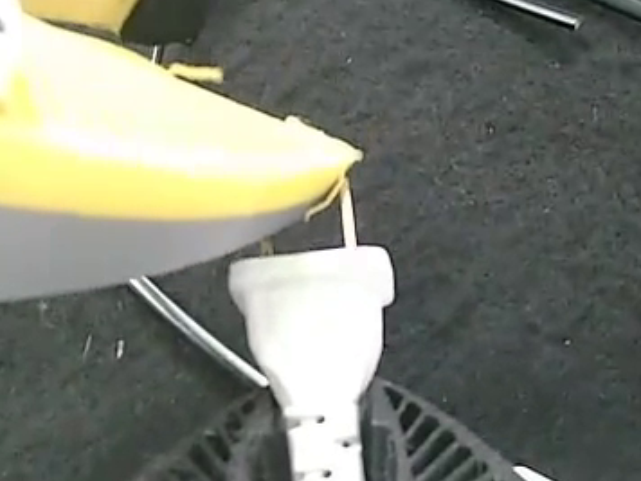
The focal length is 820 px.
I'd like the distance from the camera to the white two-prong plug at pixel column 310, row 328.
The white two-prong plug at pixel column 310, row 328 sits about 12.0 cm away.
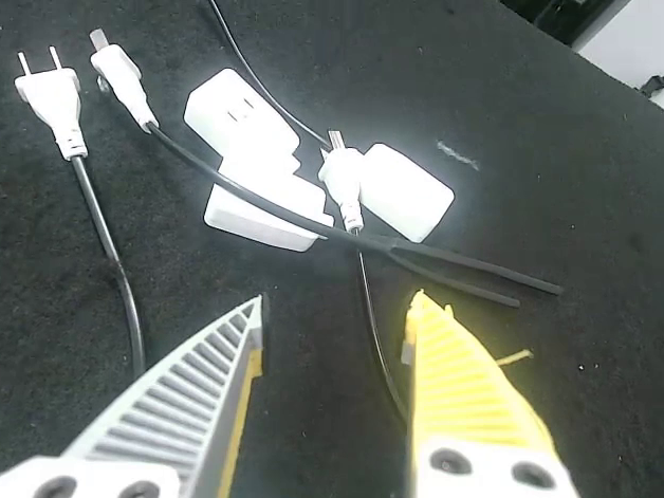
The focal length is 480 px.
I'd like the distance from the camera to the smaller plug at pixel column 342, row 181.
The smaller plug at pixel column 342, row 181 sits about 22.1 cm away.
